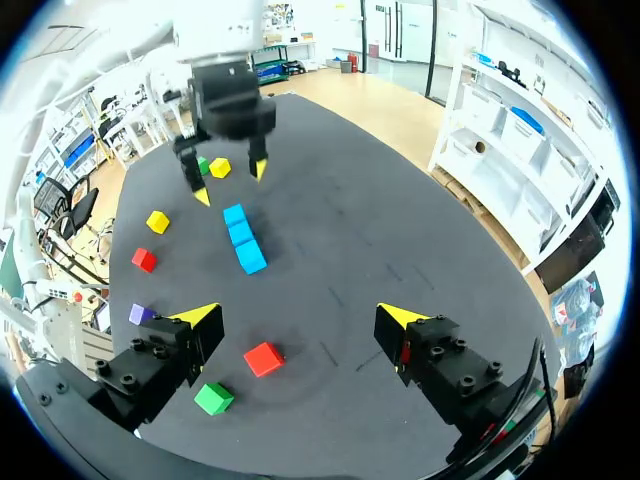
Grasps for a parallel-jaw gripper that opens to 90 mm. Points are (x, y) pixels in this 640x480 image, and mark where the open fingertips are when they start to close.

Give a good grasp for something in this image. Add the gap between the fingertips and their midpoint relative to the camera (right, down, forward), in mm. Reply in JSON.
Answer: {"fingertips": [[141, 277], [153, 249]], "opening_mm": 57, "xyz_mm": [-282, 54, 294]}

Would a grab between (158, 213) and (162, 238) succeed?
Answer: Yes

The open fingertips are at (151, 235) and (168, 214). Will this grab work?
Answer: Yes

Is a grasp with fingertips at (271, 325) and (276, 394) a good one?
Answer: Yes

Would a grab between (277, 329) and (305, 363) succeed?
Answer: No

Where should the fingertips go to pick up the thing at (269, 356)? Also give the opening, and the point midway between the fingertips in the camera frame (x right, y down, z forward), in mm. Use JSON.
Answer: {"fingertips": [[249, 370], [287, 348]], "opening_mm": 54, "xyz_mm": [-44, 146, 208]}

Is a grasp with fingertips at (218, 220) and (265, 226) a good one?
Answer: No

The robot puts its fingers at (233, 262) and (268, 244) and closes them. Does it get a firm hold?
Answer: Yes

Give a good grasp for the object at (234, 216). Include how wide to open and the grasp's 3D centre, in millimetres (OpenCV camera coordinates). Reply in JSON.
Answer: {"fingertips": [[229, 247], [260, 233]], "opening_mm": 52, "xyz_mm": [-91, 11, 305]}

